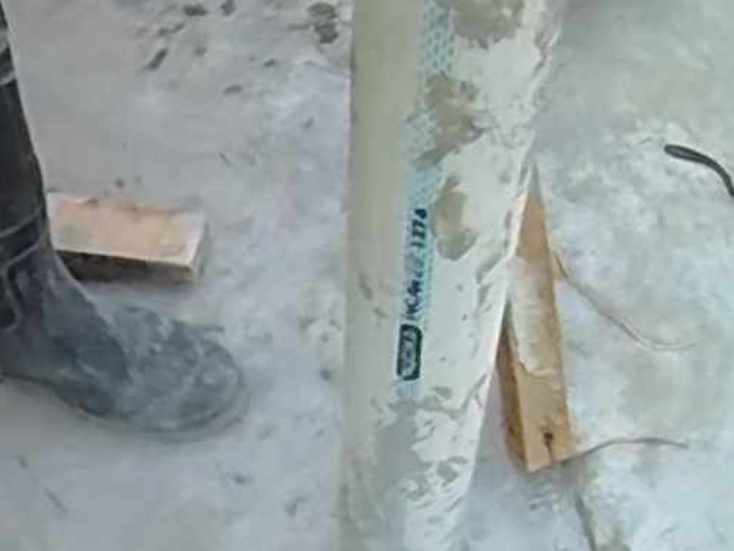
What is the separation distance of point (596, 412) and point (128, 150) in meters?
0.511

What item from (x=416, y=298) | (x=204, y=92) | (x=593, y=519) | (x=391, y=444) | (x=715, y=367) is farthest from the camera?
(x=204, y=92)

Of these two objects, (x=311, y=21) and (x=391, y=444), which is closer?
(x=391, y=444)

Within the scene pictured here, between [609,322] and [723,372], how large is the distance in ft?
0.323

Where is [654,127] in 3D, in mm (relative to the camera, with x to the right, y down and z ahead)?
(284, -146, 1016)

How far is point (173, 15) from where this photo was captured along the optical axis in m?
1.137

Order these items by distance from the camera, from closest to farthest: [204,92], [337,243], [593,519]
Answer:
[593,519], [337,243], [204,92]

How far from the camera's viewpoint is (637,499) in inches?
28.65

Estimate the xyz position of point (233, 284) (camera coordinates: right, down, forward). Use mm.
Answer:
(-109, 7, 899)

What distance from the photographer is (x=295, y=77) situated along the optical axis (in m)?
1.098

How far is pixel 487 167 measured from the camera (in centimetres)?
39.4

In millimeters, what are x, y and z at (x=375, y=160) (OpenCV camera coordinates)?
(4, -44, 408)

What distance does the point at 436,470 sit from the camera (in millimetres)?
554

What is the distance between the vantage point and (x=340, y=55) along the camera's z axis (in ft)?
3.736

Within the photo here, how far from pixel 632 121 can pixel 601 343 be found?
29.3cm

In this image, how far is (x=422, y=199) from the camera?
16.00 inches

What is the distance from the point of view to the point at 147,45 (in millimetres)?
1119

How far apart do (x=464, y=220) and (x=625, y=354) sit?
1.492 ft

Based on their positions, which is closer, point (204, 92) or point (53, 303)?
point (53, 303)

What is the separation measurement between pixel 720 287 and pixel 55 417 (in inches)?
21.08

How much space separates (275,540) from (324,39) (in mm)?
594

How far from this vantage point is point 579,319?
0.842 metres

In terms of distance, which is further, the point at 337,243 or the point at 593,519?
the point at 337,243
